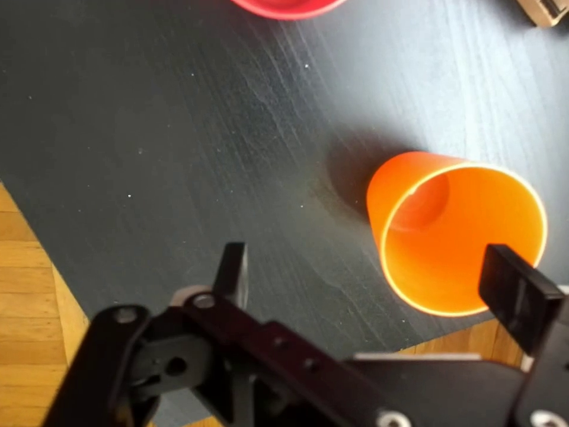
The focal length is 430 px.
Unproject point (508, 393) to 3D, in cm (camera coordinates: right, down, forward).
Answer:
(4.3, 3.5, 8.4)

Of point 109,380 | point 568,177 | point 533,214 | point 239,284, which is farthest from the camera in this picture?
point 568,177

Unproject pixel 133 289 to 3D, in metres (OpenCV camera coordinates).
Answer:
(-0.104, 0.052, 0.298)

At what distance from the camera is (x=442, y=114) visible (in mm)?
269

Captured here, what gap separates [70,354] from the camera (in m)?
0.858

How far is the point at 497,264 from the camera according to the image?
14.9cm

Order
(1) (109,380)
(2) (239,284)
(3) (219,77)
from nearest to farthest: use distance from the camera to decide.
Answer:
(1) (109,380) < (2) (239,284) < (3) (219,77)

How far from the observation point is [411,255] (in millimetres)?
260

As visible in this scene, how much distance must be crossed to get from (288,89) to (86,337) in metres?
0.198

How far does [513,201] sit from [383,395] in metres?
0.174

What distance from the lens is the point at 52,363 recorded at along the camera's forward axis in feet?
2.828

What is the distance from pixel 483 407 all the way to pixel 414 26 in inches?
8.90

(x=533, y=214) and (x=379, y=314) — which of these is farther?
(x=379, y=314)

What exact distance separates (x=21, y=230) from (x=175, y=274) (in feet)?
2.024

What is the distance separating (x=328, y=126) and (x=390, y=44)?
0.190ft

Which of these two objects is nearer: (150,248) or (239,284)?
(239,284)

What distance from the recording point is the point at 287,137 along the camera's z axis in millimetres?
270

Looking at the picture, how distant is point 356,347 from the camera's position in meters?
0.320

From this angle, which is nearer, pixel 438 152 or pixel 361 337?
pixel 438 152

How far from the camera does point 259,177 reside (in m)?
0.277

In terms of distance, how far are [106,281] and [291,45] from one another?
0.196m

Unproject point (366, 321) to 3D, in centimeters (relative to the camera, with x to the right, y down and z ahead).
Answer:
(5.9, 7.8, 31.3)

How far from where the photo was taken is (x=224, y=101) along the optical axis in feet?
0.858
